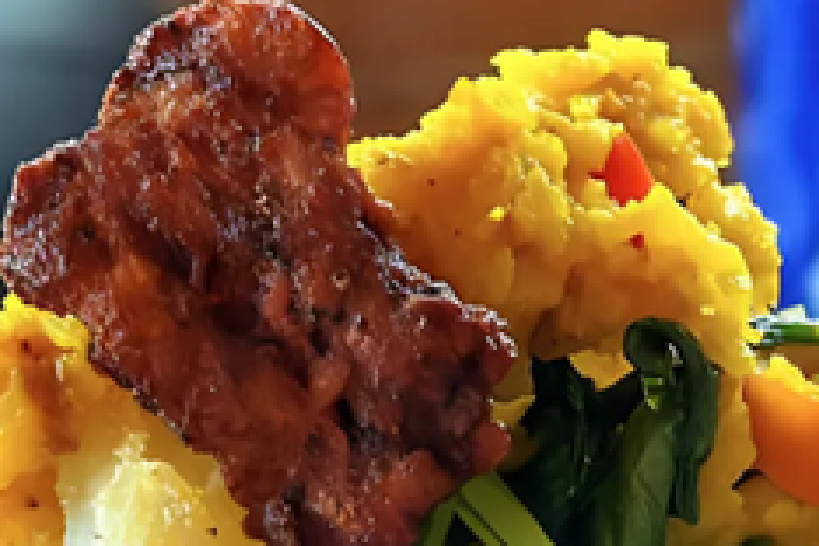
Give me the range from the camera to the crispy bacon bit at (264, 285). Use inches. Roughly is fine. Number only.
7

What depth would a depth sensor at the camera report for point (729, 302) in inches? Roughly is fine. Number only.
7

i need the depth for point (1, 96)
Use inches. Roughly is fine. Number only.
11

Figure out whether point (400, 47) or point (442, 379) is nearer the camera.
point (442, 379)

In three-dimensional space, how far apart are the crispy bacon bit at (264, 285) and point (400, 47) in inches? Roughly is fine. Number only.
6

